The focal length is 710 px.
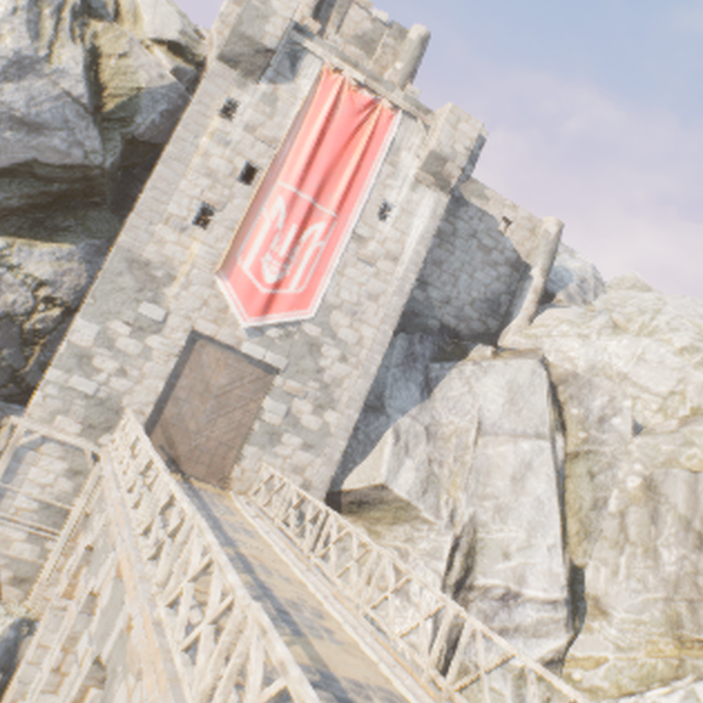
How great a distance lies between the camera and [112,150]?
2224 cm

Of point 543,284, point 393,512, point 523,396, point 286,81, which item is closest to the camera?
point 286,81

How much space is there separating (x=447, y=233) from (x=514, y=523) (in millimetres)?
11251

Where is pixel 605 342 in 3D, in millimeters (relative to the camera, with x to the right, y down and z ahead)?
(10208, -442, 27872)

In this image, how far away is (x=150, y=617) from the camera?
30.0 ft

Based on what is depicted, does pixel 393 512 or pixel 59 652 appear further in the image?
pixel 393 512

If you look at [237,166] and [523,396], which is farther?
[523,396]

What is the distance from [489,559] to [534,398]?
6.02 metres

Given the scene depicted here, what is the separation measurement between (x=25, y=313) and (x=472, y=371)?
1506cm

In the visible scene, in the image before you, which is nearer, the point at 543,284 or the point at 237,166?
the point at 237,166

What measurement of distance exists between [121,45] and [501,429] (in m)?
18.3

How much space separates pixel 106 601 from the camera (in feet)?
43.0

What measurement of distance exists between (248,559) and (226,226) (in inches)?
429

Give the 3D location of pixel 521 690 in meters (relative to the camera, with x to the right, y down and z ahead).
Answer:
(5.07, 9.80, 21.82)

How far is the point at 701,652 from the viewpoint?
66.9ft

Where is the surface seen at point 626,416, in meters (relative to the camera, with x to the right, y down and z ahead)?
(10.47, 2.36, 26.75)

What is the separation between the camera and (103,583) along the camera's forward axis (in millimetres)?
13917

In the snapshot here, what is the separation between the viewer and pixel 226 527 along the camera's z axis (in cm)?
1690

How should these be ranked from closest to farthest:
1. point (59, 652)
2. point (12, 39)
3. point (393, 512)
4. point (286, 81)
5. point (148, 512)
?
point (148, 512) → point (59, 652) → point (12, 39) → point (286, 81) → point (393, 512)

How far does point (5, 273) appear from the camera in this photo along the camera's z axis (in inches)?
828

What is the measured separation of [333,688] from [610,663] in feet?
50.2

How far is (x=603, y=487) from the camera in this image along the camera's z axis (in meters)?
25.3

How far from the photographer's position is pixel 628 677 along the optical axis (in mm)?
21139
